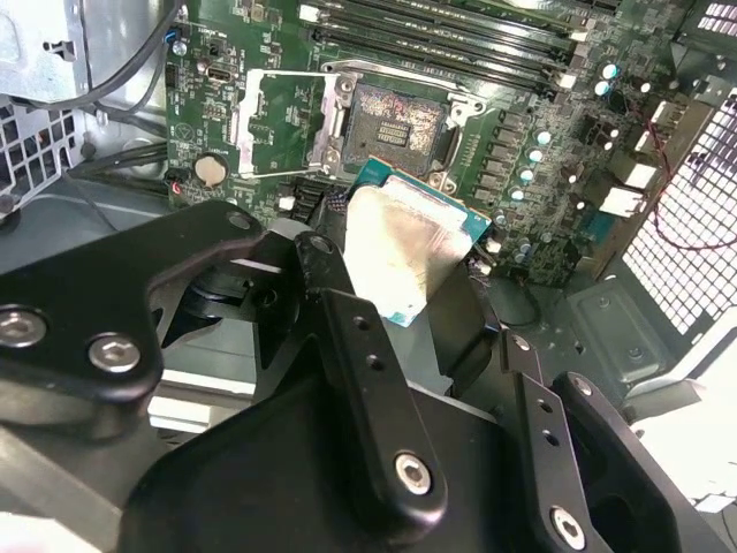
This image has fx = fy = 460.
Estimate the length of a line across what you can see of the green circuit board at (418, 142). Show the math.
Physical span ≈ 29.6 cm
Endpoints: (168, 142), (627, 142)
Span in pixels = 627 − 168 = 459 px
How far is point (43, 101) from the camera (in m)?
0.20
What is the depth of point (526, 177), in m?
0.30
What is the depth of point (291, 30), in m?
0.26
